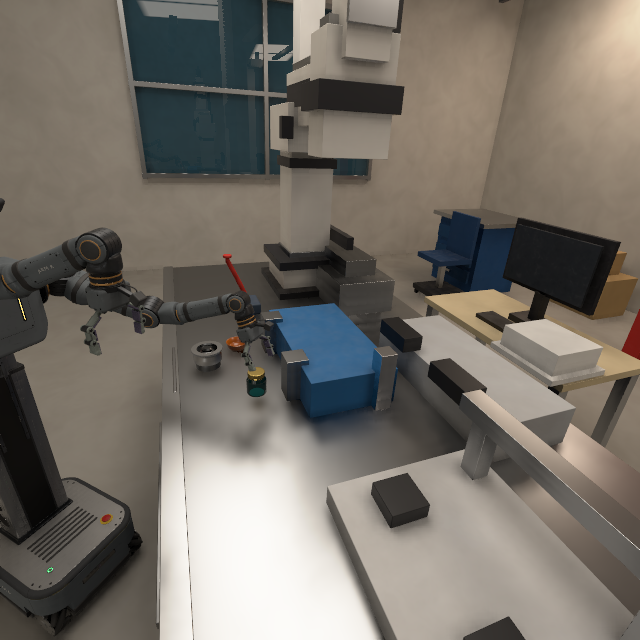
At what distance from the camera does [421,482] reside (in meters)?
0.995

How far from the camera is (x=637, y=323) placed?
11.169ft

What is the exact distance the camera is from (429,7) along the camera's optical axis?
16.367ft

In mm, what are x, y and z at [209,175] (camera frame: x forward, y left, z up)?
(4851, 1394, 1823)

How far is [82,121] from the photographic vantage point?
14.005ft

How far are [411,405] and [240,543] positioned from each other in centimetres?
74.0

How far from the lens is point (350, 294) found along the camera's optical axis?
2.001 metres

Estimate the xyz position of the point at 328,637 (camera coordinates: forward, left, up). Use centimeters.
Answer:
(72.9, -1.6, -60.2)

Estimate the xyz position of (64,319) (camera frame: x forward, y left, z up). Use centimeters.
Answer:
(373.9, 248.4, 0.5)

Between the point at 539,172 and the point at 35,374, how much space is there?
634.4cm

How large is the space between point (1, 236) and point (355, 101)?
4.849m

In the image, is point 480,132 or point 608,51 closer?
point 608,51

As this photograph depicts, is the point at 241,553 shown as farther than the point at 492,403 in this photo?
No

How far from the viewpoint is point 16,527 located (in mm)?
1456

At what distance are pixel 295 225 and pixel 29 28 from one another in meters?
3.977

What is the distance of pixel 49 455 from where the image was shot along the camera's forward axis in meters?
1.513

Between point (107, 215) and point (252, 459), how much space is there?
4665mm

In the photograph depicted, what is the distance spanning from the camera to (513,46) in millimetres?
5589

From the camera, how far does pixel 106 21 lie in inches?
157.24

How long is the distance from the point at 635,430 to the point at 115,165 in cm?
558.0

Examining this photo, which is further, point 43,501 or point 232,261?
point 232,261

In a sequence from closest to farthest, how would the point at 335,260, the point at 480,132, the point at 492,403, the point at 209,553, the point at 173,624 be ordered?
the point at 173,624
the point at 209,553
the point at 492,403
the point at 335,260
the point at 480,132

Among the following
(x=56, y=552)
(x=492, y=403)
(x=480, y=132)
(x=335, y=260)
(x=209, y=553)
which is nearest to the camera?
(x=209, y=553)
